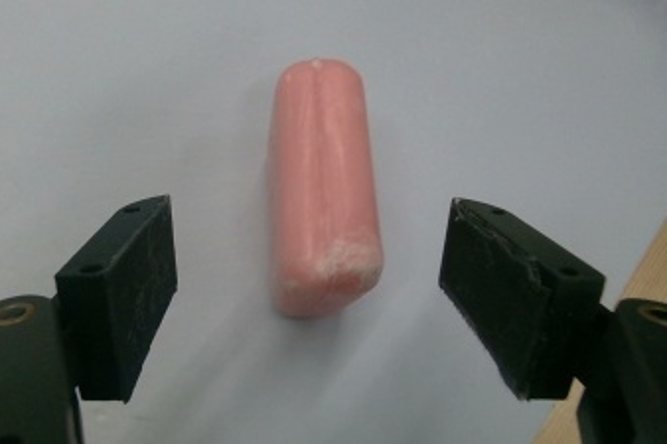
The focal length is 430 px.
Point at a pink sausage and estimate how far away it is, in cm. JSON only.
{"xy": [324, 233], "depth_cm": 11.9}
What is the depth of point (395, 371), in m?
0.160
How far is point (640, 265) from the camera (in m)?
0.184
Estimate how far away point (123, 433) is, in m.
0.145
